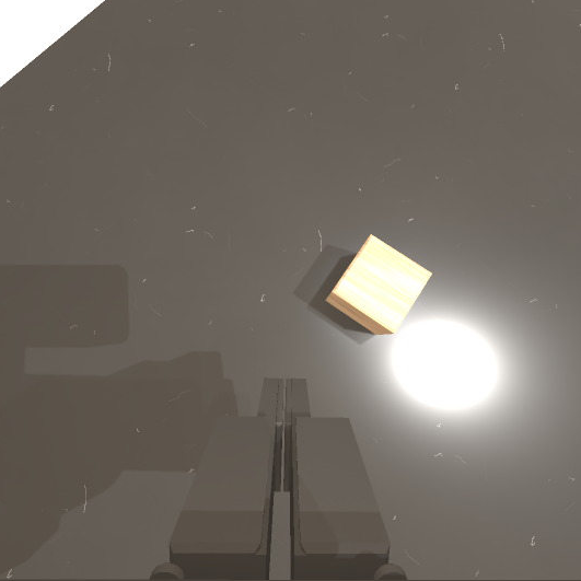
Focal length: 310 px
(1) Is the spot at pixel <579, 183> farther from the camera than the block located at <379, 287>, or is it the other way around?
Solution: spot at pixel <579, 183>
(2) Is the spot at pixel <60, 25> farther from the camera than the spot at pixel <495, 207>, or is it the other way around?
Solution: spot at pixel <60, 25>
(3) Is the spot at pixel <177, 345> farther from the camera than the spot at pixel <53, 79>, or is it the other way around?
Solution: spot at pixel <53, 79>
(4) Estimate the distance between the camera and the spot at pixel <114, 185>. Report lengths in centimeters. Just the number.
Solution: 22.5
